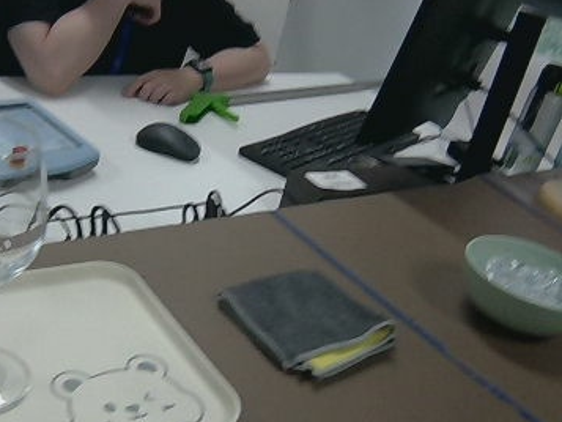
Query: From the camera, how far is the point at (24,307) in metres? Round it. Answer in a sentence.
Result: The distance from the camera to the point at (24,307) is 0.52 meters.
Query: Would you say the point at (131,59) sits under 2 meters away from the camera? Answer yes or no.
Result: yes
Query: depth check: the point at (247,307) vs the point at (93,38), which is farther
Answer in a sentence.
Result: Of the point at (247,307) and the point at (93,38), the more distant from the viewpoint is the point at (93,38).
Query: I need the actual distance from the point at (443,356) to the point at (131,59), not the on-screen one. Use metres. Round it. Answer in a sentence.
Result: The point at (443,356) and the point at (131,59) sit about 0.81 meters from each other.
